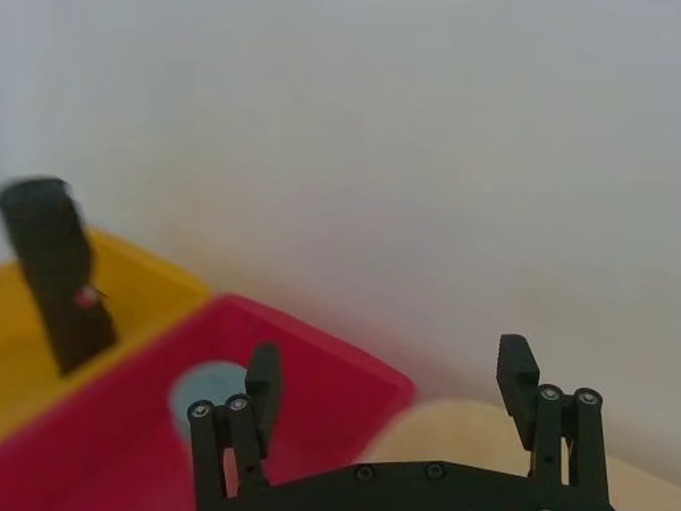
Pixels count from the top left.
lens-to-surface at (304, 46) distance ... 32.8 cm
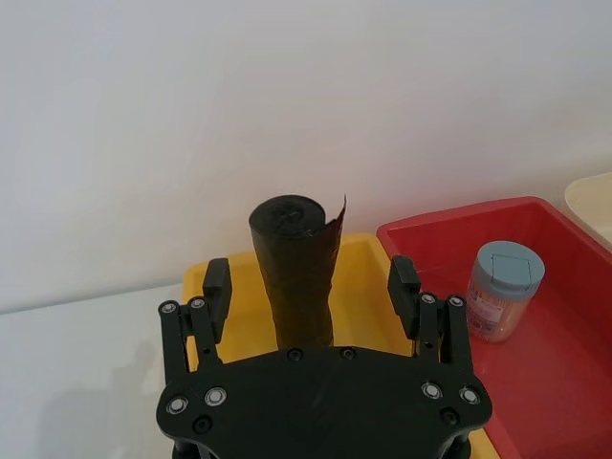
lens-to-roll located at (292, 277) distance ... 23.5 cm
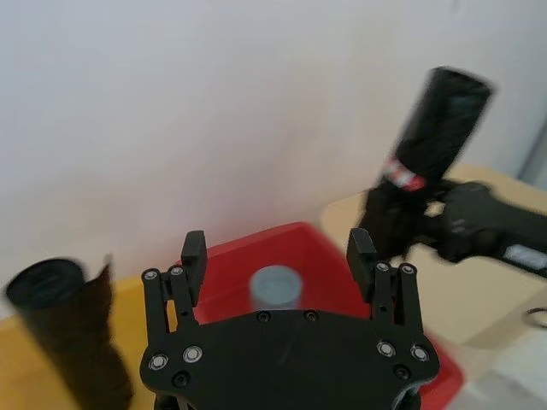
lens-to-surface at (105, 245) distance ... 36.2 cm
